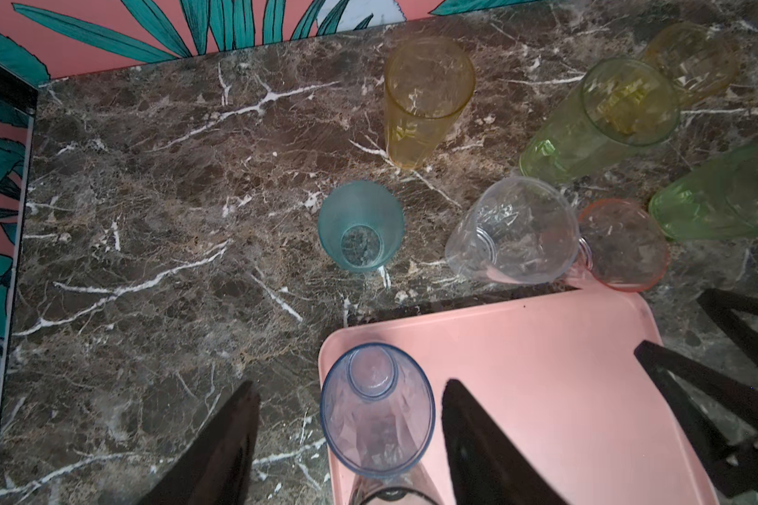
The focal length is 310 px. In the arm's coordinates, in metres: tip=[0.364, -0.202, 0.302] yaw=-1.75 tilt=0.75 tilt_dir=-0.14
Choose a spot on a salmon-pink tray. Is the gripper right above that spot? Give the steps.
Salmon-pink tray: pixel (536, 359)
Going straight down, the gripper lands at: (350, 350)
Gap right in the image: about 0.209 m
Gap up in the image: about -0.022 m
Image right, in the arm's axes = (cos(yaw), sin(yaw)) = (cos(-1.75), sin(-1.75)) = (-0.178, -0.984)
Image up, in the arm's axes = (-sin(yaw), cos(yaw)) = (0.984, -0.178)
Move = gap right * image right + gap up * image up = 0.209 * (-0.178, -0.984) + (-0.022) * (0.984, -0.178) = (-0.059, -0.202) m
New position = tip + move = (0.364, -0.202) + (-0.059, -0.202) = (0.305, -0.404) m
Length of the move = sqrt((-0.059)^2 + (-0.202)^2) = 0.210 m
Lined up (within 0.02 m)? 0.210 >= 0.02, so no
